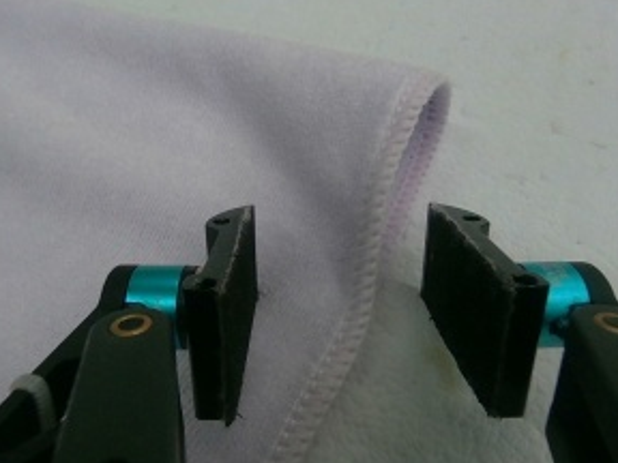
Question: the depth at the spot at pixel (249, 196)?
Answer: 11 centimeters

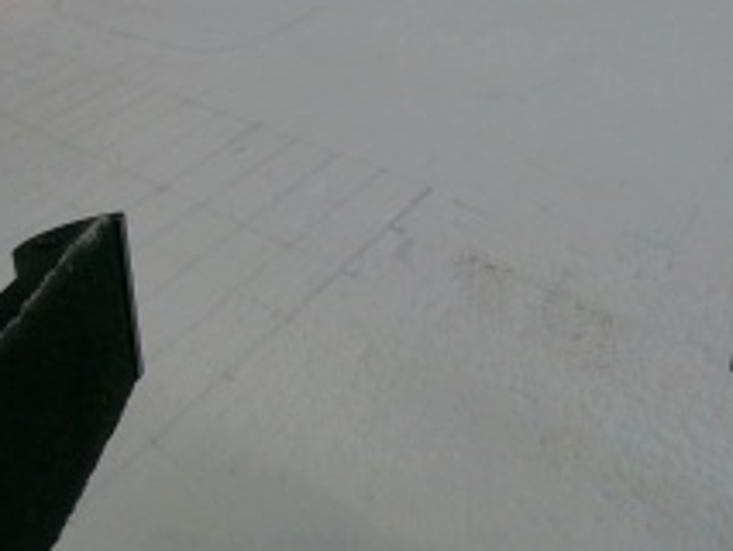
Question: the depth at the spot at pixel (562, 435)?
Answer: 17 centimeters

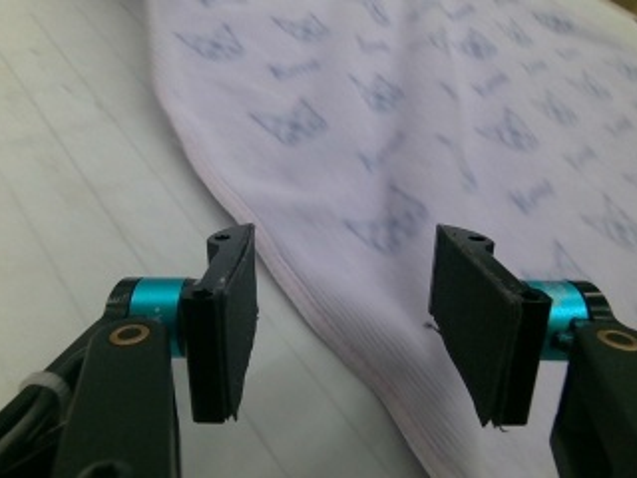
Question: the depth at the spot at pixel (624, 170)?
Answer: 22 centimeters

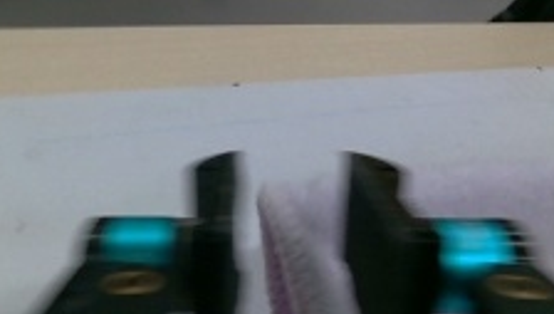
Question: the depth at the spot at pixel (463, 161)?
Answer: 26 centimeters

